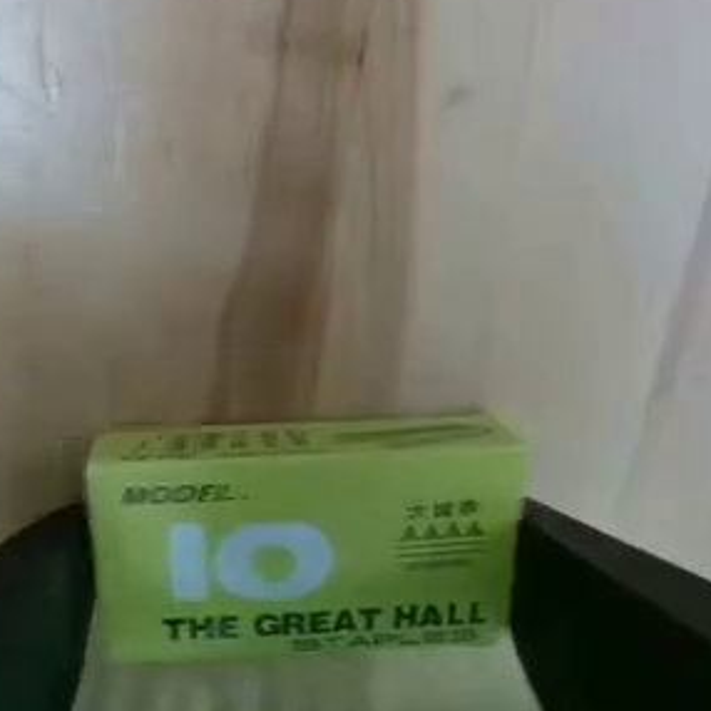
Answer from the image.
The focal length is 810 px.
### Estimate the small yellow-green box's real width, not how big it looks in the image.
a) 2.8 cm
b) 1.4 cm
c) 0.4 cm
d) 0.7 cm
a) 2.8 cm

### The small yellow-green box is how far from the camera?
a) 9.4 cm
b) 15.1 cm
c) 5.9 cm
a) 9.4 cm

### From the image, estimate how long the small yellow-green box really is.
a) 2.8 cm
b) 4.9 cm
b) 4.9 cm

